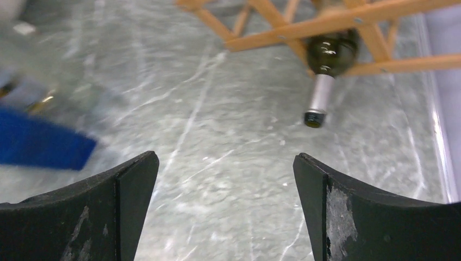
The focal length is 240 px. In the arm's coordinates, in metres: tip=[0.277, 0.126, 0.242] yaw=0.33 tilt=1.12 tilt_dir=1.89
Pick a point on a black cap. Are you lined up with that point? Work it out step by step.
Black cap: pixel (314, 118)
Where the gripper would land, going straight down: (230, 176)
Gap right in the image ≈ 0.112 m
Gap up in the image ≈ 0.071 m
Image right, in the arm's axes = (cos(yaw), sin(yaw)) = (cos(0.33), sin(0.33)) = (0.946, 0.324)
Image up, in the arm's axes = (-sin(yaw), cos(yaw)) = (-0.324, 0.946)
Move = gap right × image right + gap up × image up = 0.112 × (0.946, 0.324) + 0.071 × (-0.324, 0.946) = (0.083, 0.103) m
New position = tip + move = (0.277, 0.126) + (0.083, 0.103) = (0.360, 0.229) m
Length of the move = √(0.083² + 0.103²) = 0.132 m
Lined up (within 0.02 m)? 0.132 ≥ 0.02, so no
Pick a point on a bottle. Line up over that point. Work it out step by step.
Bottle: pixel (331, 47)
Where the gripper would land, going straight down: (230, 176)
Gap right in the image ≈ 0.140 m
Gap up in the image ≈ 0.168 m
Image right, in the arm's axes = (cos(yaw), sin(yaw)) = (cos(0.33), sin(0.33)) = (0.946, 0.324)
Image up, in the arm's axes = (-sin(yaw), cos(yaw)) = (-0.324, 0.946)
Move = gap right × image right + gap up × image up = 0.140 × (0.946, 0.324) + 0.168 × (-0.324, 0.946) = (0.078, 0.204) m
New position = tip + move = (0.277, 0.126) + (0.078, 0.204) = (0.355, 0.330) m
Length of the move = √(0.078² + 0.204²) = 0.218 m
Lined up before the move (within 0.02 m)? 0.218 ≥ 0.02, so no
